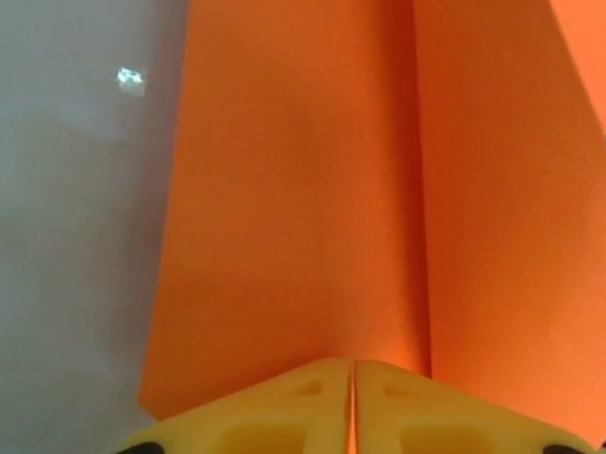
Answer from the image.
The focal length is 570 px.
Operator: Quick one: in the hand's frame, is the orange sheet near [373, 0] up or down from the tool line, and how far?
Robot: up: 5.8 centimeters
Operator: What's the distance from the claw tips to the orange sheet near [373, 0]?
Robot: about 6.2 centimeters
